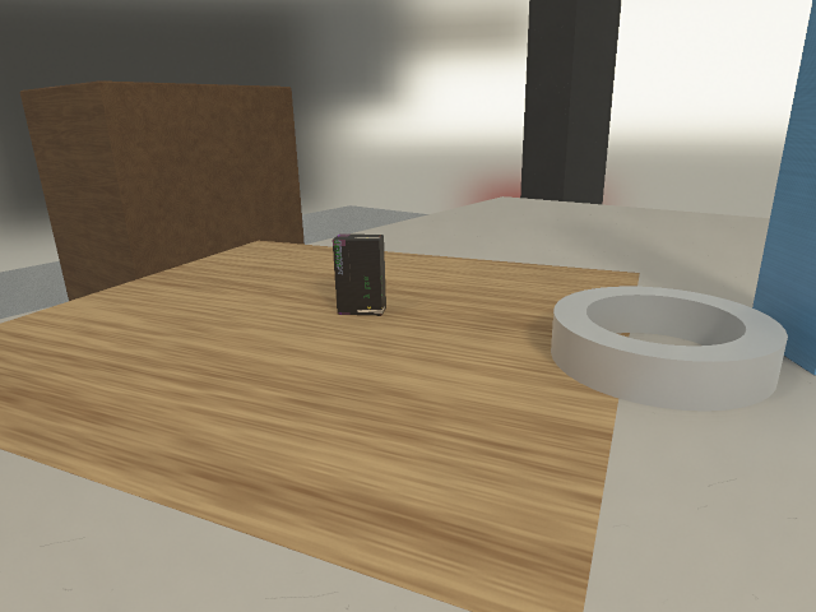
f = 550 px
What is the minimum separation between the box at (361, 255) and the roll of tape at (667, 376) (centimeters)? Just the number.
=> 11.3
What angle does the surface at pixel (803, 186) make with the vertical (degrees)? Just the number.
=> 0
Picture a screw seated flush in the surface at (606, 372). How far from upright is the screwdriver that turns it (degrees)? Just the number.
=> 90
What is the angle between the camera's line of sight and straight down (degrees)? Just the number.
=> 71
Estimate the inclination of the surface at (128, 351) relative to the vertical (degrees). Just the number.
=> 90
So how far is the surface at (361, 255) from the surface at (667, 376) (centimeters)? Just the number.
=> 19.4
